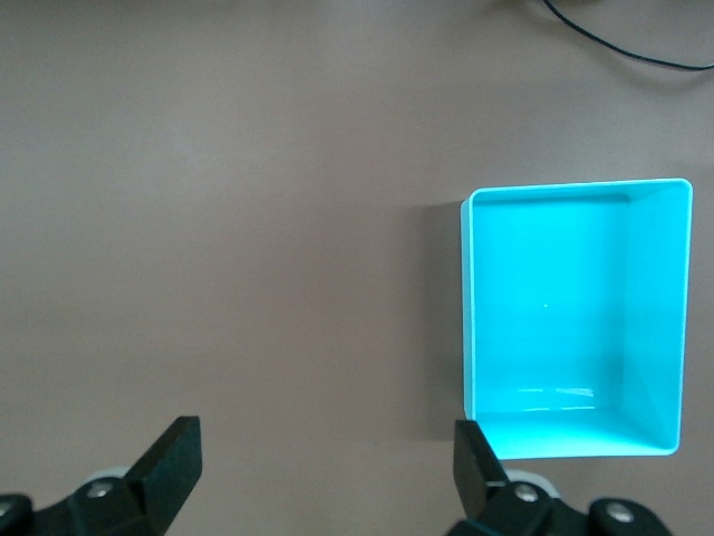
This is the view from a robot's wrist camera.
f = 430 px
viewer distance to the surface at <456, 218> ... 575 mm
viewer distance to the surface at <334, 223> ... 582 mm
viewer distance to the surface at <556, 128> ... 555 mm
